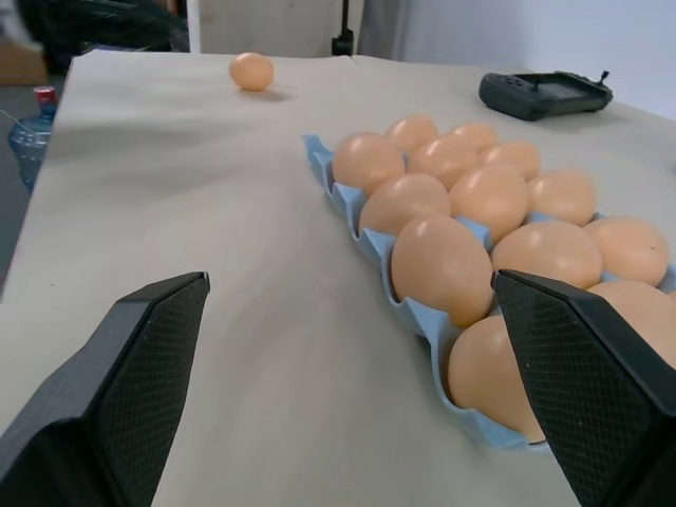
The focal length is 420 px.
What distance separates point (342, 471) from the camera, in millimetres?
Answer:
Maybe 137 mm.
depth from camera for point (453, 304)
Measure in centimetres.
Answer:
It's roughly 16.8 cm from the lens.
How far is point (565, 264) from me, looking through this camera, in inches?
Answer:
7.0 in, roughly.
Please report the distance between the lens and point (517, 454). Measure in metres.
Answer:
It's about 0.149 m away.
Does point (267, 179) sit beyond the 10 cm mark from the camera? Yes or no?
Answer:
Yes
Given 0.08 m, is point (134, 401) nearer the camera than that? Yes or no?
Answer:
Yes
